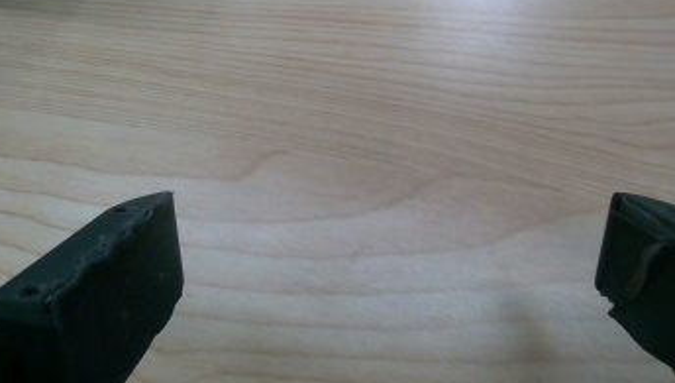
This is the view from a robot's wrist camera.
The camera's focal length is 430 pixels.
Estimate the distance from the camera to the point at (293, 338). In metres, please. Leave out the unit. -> 0.117
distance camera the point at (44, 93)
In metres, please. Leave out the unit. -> 0.164
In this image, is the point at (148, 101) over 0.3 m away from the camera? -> No.
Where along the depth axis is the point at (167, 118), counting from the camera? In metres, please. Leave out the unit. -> 0.153
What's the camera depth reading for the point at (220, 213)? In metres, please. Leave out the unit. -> 0.135
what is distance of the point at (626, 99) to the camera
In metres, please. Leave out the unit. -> 0.143
